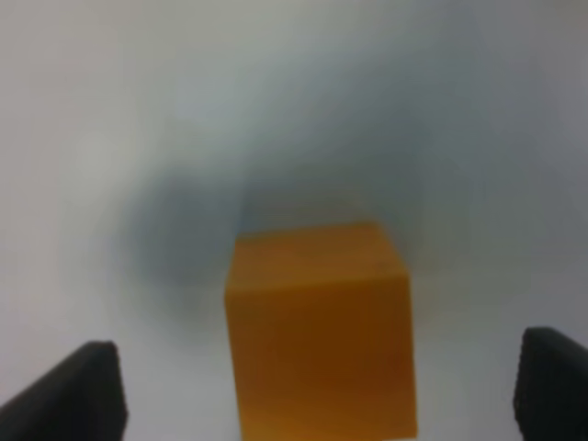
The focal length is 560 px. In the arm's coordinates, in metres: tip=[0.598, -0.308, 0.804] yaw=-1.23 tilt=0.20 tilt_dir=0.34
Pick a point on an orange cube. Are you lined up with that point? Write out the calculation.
Orange cube: pixel (319, 331)
Going straight down, the gripper lands at: (307, 357)
Offset right in the picture: about 0.002 m
Offset up in the picture: about 0.007 m
Picture right, in the arm's axes = (cos(yaw), sin(yaw)) = (cos(-1.23), sin(-1.23)) = (0.334, -0.942)
Picture up, in the arm's axes = (-sin(yaw), cos(yaw)) = (0.942, 0.334)
Move = offset right * picture right + offset up * picture up = 0.002 * (0.334, -0.942) + 0.007 * (0.942, 0.334) = (0.007, 0.000) m
New position = tip + move = (0.598, -0.308) + (0.007, 0.000) = (0.605, -0.308) m
Distance to move = sqrt(0.007^2 + 0.000^2) = 0.007 m
Lined up (within 0.02 m)? 0.007 < 0.02, so yes
